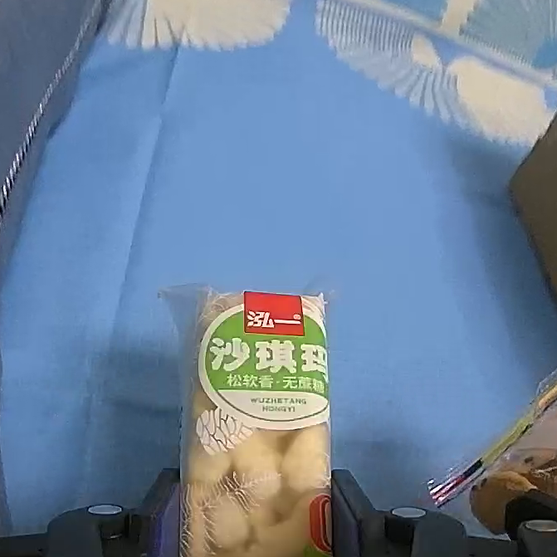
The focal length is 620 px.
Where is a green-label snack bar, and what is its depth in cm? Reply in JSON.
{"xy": [261, 446], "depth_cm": 14.4}
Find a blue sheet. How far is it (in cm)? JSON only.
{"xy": [319, 213], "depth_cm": 35.1}
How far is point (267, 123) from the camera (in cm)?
40.5
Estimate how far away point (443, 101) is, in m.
0.522
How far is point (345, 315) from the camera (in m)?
0.301
